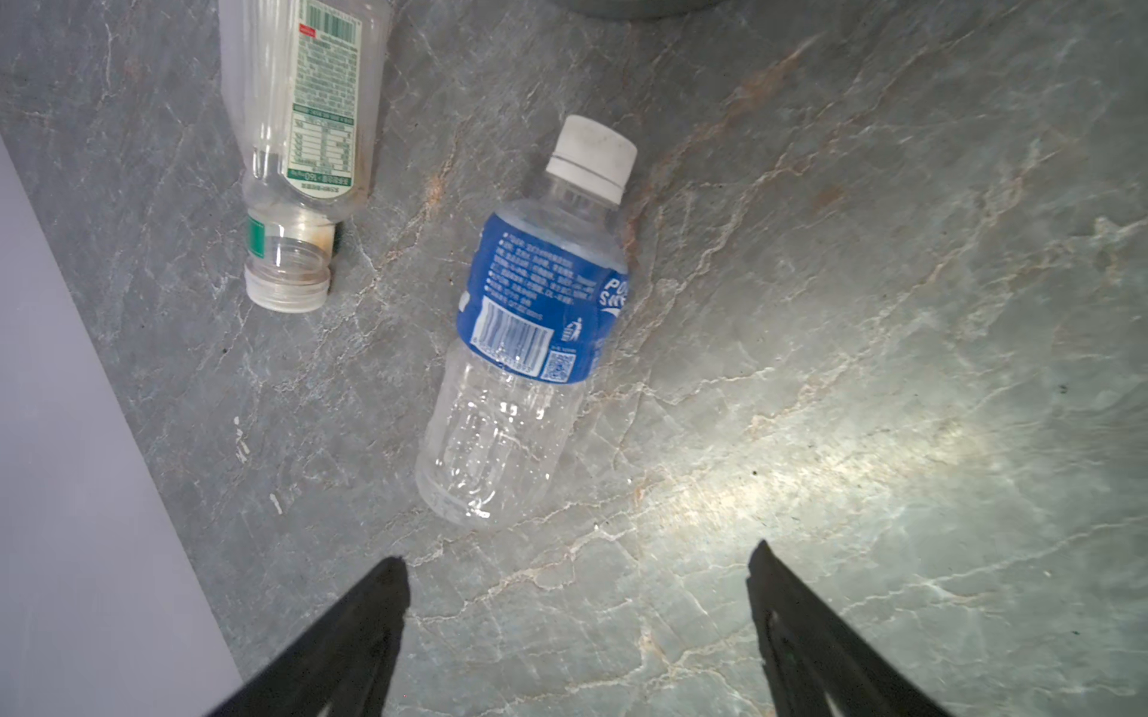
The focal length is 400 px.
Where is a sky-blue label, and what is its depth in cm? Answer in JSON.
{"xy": [540, 309], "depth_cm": 14.7}
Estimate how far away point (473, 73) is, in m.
0.20
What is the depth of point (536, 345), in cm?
15.1
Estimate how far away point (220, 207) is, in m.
0.29
